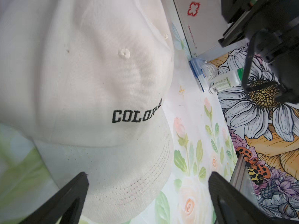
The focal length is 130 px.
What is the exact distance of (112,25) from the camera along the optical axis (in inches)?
3.30

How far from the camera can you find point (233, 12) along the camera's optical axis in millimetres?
168

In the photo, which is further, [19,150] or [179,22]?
[179,22]

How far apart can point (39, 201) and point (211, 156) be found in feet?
1.16

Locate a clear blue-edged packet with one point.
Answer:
(197, 73)

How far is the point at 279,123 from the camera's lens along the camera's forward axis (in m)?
0.44

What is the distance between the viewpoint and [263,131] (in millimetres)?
479

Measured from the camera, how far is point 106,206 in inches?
5.64

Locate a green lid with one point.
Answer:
[240, 74]

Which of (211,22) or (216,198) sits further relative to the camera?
(211,22)

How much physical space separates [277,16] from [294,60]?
51mm

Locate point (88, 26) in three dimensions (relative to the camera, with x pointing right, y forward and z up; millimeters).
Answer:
(-40, 80, 52)

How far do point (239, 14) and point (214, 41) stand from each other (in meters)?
0.20

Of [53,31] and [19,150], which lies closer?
[53,31]

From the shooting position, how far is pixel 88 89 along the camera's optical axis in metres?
0.10

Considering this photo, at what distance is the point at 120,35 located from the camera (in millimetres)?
88

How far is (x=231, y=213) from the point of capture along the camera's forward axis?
0.08 meters

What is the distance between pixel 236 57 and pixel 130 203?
1.869 ft

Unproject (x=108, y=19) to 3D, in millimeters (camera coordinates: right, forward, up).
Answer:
(-27, 82, 57)
